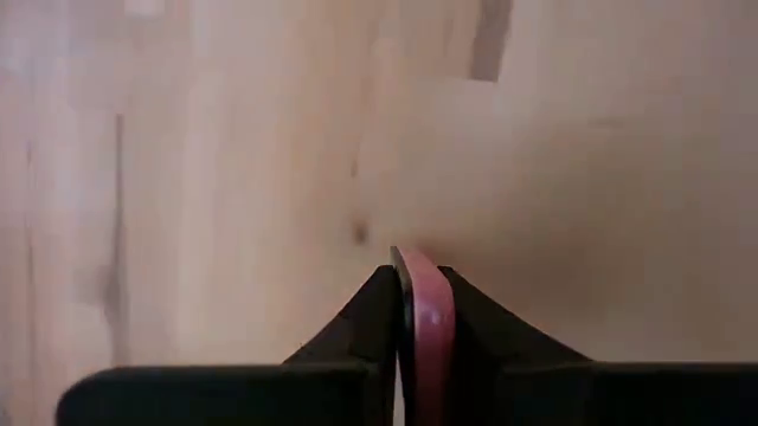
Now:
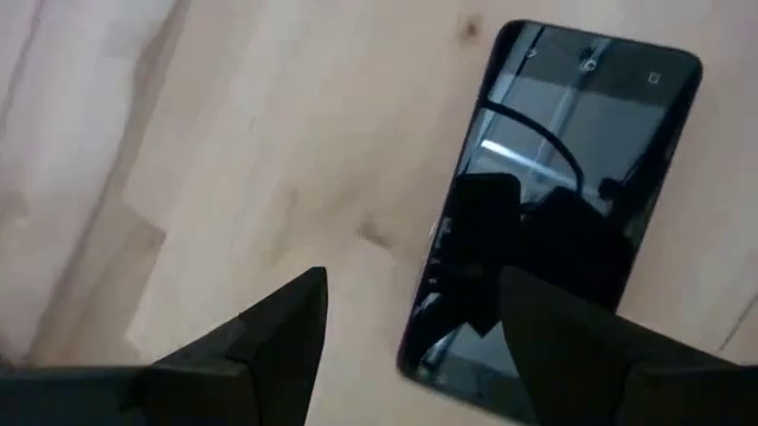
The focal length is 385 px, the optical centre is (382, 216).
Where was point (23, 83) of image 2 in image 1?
[33, 329]
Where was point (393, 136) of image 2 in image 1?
hidden
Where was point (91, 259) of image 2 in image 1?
out of view
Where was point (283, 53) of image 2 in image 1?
[207, 277]
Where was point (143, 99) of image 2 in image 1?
[116, 333]
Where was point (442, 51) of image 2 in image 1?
[342, 254]
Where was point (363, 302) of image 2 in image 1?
out of view
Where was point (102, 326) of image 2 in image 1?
out of view
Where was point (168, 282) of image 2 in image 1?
out of view
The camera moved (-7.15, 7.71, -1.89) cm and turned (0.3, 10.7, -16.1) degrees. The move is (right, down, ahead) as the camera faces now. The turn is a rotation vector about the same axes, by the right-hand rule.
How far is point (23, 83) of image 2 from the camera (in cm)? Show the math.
Match in image 1: (33, 329)
Lens distortion: small
Without the rotation = (33, 329) rotated by (-0.3, -10.7, 16.1) degrees = (-152, 221)
Parallax in x = -152 - 23 = -175 px
Pixels from centre = -152 - 382 = -534 px
Depth = (focal length × move right - pixels from centre × move ahead) / parallax = (385 × (-7.15) - (-534) × (-1.89)) / (-175) = (-2752.75 - 1009.26) / (-175) = -3762.01 / (-175) = 21.5 cm
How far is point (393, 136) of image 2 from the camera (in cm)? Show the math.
Match in image 1: hidden, so can't triangulate
Depth ≈ 16.8 cm
